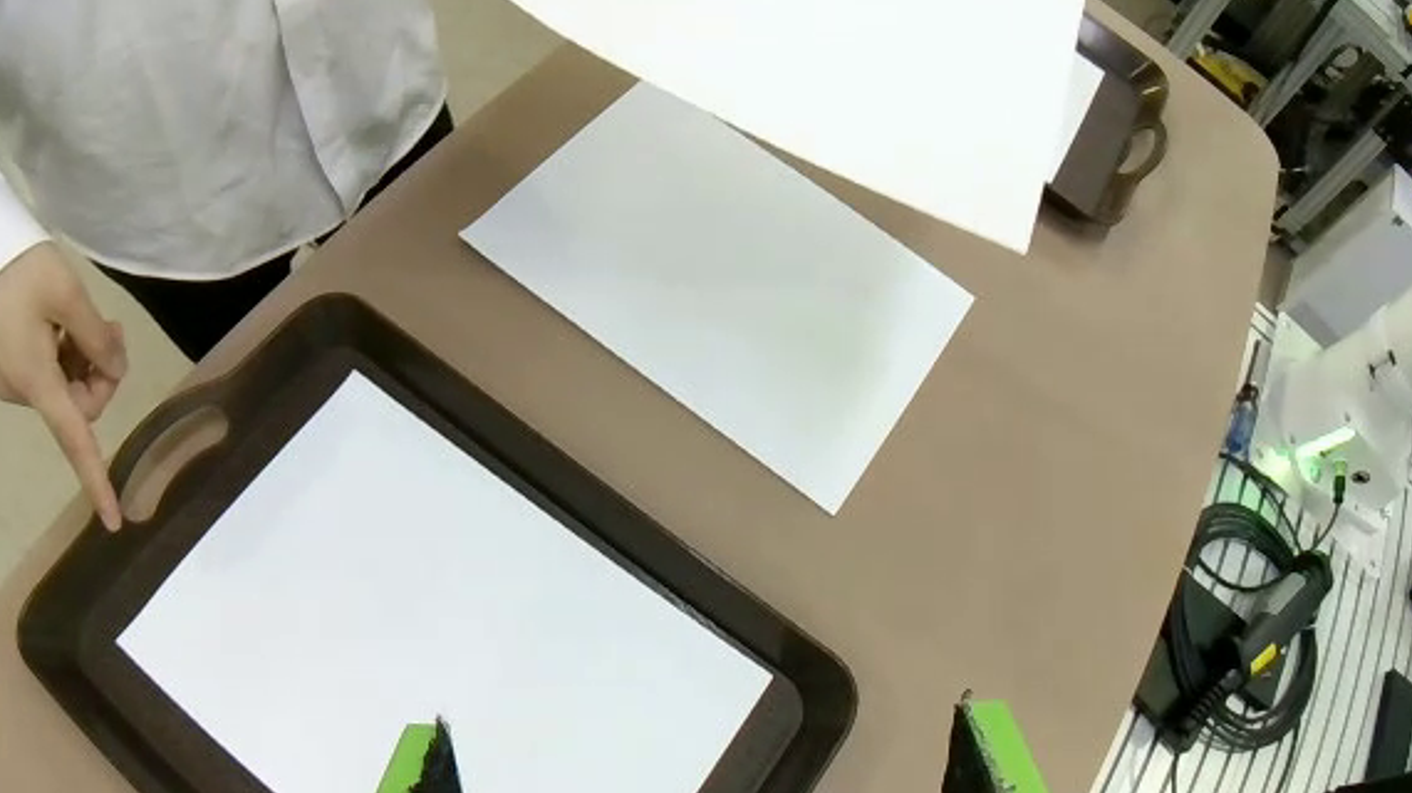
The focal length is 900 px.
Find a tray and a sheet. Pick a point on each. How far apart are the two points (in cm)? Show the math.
Tray: at (107, 576), depth ≈ 43.8 cm
Sheet: at (665, 231), depth ≈ 58.7 cm
Difference in the image plane ≈ 38.3 cm
Depth difference = 58.7 - 43.8 = 14.9 cm
Distance = sqrt(difference in the image plane^2 + depth difference^2) = sqrt(38.3^2 + 14.9^2) = 41.1 cm
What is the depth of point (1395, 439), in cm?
70.5
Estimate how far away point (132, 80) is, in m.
0.444
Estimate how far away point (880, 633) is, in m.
0.506
